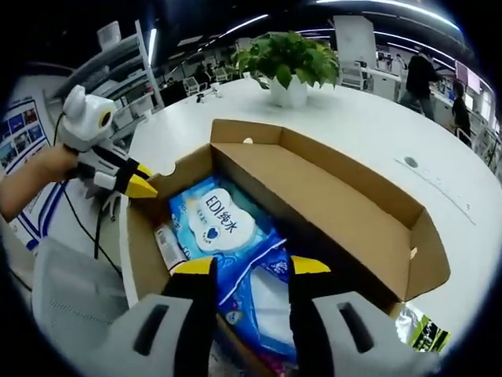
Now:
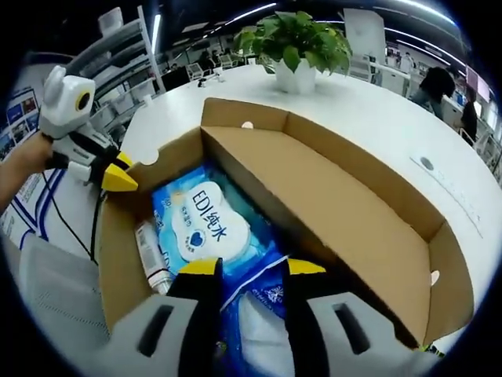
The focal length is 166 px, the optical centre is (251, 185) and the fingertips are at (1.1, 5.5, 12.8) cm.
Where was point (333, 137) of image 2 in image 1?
[322, 147]
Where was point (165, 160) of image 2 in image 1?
[180, 171]
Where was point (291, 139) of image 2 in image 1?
[286, 151]
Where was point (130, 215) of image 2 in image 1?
[149, 220]
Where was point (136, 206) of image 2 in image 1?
[153, 212]
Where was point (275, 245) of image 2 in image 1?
[276, 231]
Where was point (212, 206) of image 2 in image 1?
[223, 207]
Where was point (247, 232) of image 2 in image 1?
[253, 225]
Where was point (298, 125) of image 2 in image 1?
[291, 138]
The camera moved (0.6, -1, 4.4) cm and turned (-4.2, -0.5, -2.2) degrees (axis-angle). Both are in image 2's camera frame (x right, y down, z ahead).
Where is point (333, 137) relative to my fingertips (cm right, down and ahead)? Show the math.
In image 1: (322, 147)
Lens distortion: too large to triangulate
Depth by eye ≈ 20.7 cm
Right of the camera ≈ 11.7 cm
Down from the camera ≈ -6.9 cm
From the fingertips = (right, down, depth) - fingertips = (11.7, -6.9, 20.7) - (1.1, 5.5, 12.8) = (10.6, -12.4, 7.9) cm
Between the fingers? no
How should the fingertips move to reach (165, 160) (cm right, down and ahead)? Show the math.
In image 1: (180, 171)
Lens distortion: too large to triangulate
Depth by eye ≈ 18.7 cm
Right of the camera ≈ -10.9 cm
Down from the camera ≈ -3.2 cm
From the fingertips = (right, down, depth) - fingertips = (-10.9, -3.2, 18.7) - (1.1, 5.5, 12.8) = (-12.0, -8.7, 5.9) cm
Between the fingers? no
